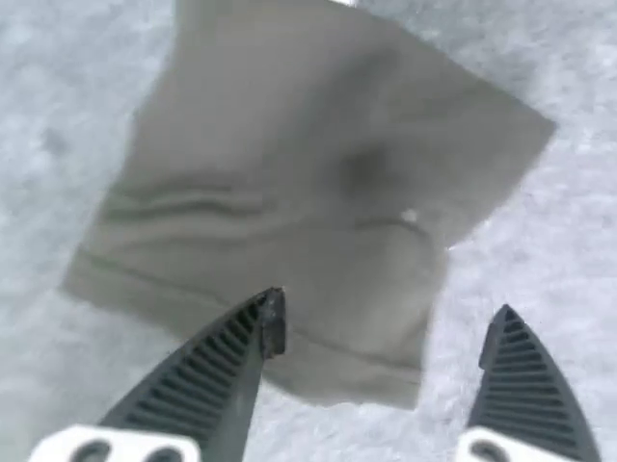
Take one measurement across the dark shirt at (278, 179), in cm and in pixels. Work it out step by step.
True span ≈ 16.8 cm
Endpoints: (136, 115), (446, 254)
Span in pixels = √((446 - 136)² + (254 - 115)²) = 340 px
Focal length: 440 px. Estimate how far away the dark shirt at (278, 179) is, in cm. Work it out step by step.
Distance from the camera = focal length × true span / span in pixels = 440 × 16.8 / 340 = 21.7 cm
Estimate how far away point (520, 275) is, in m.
0.25
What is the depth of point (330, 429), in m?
0.26
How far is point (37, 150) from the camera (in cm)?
19.9
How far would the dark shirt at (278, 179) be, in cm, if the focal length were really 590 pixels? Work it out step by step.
Distance from the camera = focal length × true span / span in pixels = 590 × 16.8 / 340 = 29.2 cm
